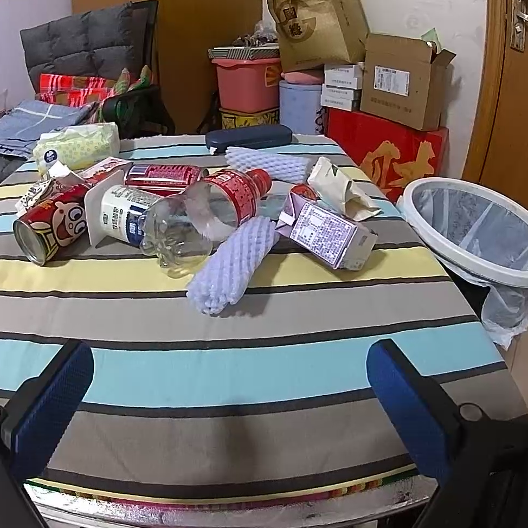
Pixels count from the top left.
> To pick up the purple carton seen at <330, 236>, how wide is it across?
I'd put it at 3.5 centimetres.
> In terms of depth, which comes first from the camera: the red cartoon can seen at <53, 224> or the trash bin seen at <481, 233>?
That's the red cartoon can.
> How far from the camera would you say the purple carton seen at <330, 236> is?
Somewhere near 24.0 centimetres.
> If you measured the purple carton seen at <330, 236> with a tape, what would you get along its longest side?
Approximately 8.1 centimetres.
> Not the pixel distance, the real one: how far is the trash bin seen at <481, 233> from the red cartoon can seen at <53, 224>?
~57.7 centimetres
